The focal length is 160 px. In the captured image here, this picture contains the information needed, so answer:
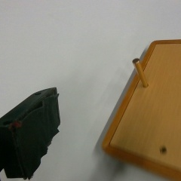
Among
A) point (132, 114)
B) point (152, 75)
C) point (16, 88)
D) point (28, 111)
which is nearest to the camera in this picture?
point (28, 111)

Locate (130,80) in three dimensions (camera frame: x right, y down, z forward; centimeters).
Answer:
(5.5, -1.4, 22.2)

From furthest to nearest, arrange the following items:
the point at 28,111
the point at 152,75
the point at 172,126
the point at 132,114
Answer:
the point at 152,75
the point at 132,114
the point at 172,126
the point at 28,111

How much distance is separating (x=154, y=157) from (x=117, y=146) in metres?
0.038

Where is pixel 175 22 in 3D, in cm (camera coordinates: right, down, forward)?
(15.2, -12.2, 27.4)

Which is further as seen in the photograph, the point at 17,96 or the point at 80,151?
the point at 17,96

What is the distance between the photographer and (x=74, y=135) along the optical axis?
19.3 cm

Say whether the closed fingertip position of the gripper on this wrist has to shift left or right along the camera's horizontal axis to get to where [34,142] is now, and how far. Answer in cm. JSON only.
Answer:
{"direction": "left", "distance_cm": 5.2}

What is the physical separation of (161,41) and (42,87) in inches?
7.00

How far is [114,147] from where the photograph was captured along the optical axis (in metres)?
0.168

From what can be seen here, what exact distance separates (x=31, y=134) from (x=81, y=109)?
0.134 meters

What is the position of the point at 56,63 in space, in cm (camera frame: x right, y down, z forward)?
(-4.7, -3.9, 24.3)

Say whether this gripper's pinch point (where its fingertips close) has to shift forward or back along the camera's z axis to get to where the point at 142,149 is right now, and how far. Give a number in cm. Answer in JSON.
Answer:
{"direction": "forward", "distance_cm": 4.9}

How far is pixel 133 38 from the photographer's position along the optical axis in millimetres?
259

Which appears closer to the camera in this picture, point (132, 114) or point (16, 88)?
point (132, 114)

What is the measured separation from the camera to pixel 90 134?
192mm

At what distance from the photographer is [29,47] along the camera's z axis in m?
0.259

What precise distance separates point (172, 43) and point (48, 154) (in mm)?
213

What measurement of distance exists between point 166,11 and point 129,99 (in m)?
0.213

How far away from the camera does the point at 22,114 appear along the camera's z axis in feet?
0.231

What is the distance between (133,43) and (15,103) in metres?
0.187

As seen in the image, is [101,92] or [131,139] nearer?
[131,139]

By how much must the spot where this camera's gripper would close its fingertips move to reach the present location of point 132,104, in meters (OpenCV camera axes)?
(0.021, 0.009, 0.079)

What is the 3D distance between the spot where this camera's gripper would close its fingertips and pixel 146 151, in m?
0.076

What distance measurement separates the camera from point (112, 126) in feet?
0.594

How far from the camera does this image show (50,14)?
29.3cm

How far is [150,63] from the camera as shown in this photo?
0.214 meters
